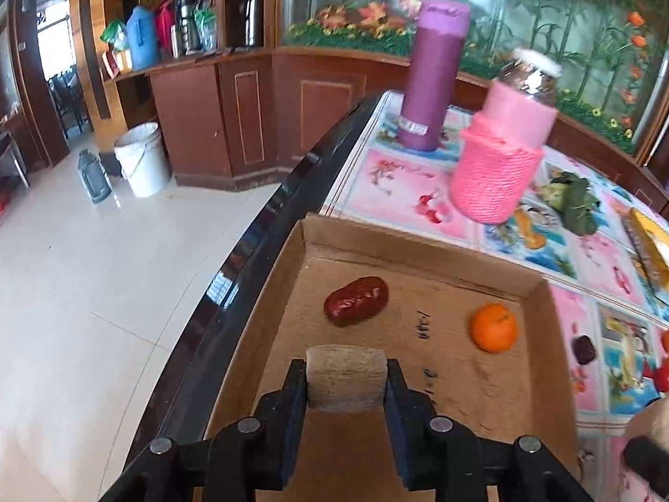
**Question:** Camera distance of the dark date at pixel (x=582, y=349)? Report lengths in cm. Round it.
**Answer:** 20 centimeters

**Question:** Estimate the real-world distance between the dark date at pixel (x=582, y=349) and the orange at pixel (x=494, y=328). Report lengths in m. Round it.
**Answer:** 0.11 meters

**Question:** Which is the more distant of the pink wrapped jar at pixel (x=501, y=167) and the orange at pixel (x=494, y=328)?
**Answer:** the pink wrapped jar

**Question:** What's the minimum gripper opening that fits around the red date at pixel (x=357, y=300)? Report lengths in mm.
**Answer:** 27 millimeters

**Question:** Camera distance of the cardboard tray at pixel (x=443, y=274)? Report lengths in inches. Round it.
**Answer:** 9 inches

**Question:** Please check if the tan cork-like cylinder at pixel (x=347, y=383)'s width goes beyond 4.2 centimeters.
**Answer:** no

